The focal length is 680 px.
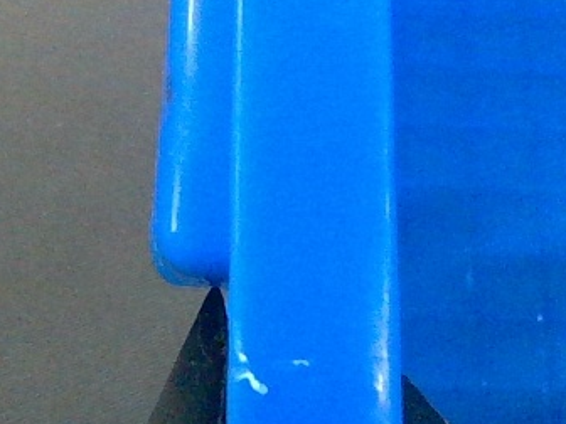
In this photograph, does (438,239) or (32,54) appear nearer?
(438,239)

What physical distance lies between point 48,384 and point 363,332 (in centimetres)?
33.4

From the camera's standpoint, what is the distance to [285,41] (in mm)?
65

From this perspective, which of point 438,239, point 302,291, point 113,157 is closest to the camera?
point 302,291

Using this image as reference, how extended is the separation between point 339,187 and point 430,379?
0.548 ft

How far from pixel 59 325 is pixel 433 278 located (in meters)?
0.24

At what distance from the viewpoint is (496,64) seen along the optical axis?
0.24 meters

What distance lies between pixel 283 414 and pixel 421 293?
0.530ft

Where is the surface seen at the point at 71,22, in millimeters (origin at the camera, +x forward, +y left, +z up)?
(577, 188, 169)

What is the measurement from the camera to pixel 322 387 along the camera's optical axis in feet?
0.21

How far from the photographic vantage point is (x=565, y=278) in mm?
230

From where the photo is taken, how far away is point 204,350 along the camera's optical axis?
0.239ft

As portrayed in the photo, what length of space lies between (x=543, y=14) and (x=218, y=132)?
205 millimetres

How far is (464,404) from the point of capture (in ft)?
0.72

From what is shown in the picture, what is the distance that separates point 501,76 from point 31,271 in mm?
292

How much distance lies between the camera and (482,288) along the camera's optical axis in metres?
0.22

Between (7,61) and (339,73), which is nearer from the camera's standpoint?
(339,73)

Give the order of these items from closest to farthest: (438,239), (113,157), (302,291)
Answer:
(302,291) < (438,239) < (113,157)

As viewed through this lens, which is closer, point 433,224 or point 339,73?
point 339,73

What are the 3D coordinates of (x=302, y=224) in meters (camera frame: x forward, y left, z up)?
(0.065, -0.002, -0.001)

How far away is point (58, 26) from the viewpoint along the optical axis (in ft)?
1.87

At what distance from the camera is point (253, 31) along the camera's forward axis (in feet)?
0.22

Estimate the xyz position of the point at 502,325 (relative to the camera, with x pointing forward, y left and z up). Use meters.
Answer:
(0.223, -0.067, -0.035)
